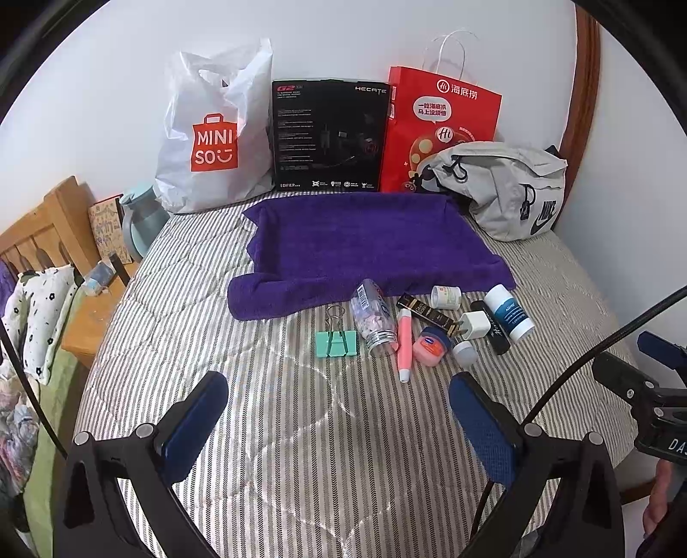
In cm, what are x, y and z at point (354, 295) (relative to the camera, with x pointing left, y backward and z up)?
(-1.7, -30.0, 0.3)

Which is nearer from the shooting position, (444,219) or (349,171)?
(444,219)

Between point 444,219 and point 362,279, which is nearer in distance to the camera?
point 362,279

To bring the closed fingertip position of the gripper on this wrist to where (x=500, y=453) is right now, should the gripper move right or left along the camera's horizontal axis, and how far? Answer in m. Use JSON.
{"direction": "right", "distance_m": 0.051}

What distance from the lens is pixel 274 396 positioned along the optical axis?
233 mm

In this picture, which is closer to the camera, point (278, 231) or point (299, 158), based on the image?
point (278, 231)

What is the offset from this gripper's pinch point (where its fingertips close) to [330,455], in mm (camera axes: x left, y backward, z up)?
(7, -69, -101)

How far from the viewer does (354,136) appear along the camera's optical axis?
425 millimetres

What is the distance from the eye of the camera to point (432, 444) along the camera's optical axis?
0.205m

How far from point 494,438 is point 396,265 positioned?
308 mm

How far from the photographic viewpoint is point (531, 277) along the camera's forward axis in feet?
1.216

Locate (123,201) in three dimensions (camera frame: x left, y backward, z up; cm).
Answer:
(45.4, -38.7, 20.3)

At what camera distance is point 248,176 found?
43.1 cm

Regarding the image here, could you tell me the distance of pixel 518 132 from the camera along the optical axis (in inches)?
18.13

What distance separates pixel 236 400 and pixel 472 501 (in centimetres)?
24.4

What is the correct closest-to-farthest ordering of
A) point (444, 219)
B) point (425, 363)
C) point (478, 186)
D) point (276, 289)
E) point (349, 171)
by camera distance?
point (425, 363) → point (276, 289) → point (478, 186) → point (444, 219) → point (349, 171)

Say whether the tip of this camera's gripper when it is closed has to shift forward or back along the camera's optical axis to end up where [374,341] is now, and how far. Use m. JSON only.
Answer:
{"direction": "forward", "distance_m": 0.124}

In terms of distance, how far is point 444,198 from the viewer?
0.440m

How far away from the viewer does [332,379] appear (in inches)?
9.84

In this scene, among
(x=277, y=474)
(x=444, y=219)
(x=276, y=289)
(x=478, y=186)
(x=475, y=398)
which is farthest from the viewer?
(x=444, y=219)

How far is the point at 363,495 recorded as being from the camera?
174mm

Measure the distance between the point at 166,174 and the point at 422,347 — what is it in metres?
0.520

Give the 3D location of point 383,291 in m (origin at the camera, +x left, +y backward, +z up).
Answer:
(-0.052, -0.313, 0.008)

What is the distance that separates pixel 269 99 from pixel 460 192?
14.79 inches

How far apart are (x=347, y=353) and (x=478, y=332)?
0.505 ft

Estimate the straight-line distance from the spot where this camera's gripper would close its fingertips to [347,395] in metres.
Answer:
0.123

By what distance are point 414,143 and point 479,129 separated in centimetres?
14.9
